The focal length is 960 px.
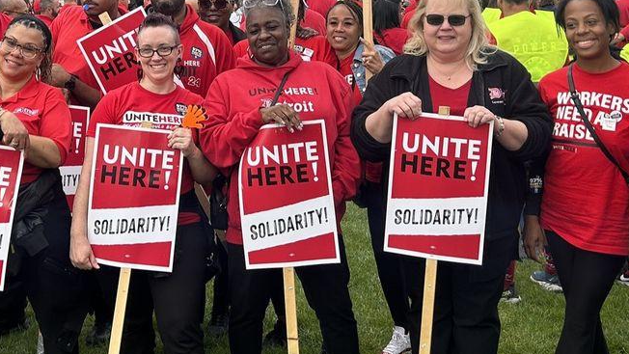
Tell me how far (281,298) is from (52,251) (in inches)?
84.6

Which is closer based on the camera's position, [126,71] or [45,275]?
[45,275]

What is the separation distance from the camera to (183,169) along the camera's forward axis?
5.05 metres

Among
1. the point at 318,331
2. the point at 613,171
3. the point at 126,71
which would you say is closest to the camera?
the point at 613,171

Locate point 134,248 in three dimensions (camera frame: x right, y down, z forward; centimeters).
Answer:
(-93, 37, 491)

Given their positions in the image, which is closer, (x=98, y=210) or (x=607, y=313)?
(x=98, y=210)

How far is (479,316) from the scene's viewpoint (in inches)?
213

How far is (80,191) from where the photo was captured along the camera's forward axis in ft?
16.5

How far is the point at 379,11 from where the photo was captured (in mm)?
8080

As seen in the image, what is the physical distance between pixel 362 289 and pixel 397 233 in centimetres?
344

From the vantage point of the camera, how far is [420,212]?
5.11 meters

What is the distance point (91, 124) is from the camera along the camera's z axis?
16.8 ft

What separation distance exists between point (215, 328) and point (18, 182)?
280cm

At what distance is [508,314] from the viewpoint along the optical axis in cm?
778

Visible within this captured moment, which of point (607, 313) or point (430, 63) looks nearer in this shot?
point (430, 63)

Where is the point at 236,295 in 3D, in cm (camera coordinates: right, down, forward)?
(-43, 65, 527)

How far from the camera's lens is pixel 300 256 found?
16.7ft

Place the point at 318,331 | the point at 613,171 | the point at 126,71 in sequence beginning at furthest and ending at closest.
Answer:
the point at 318,331 > the point at 126,71 > the point at 613,171

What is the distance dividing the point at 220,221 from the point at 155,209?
1.50 ft

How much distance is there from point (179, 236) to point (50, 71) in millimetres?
1344

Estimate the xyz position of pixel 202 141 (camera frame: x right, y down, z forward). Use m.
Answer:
(-0.60, -0.19, 5.09)

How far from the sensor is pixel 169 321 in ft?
16.5

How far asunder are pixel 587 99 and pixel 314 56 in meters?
2.36
